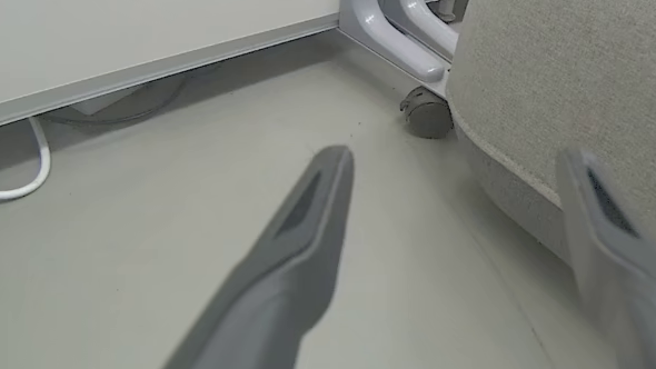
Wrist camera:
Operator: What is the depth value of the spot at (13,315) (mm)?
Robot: 463 millimeters.
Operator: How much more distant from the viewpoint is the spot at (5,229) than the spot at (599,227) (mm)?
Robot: 443 millimeters.
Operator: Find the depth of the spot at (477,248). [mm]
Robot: 513 millimeters.
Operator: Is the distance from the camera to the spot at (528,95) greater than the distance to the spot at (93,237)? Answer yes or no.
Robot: No.
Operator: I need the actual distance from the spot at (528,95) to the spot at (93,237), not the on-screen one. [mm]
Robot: 373 millimeters.
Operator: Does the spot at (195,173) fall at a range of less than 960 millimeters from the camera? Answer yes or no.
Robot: Yes.
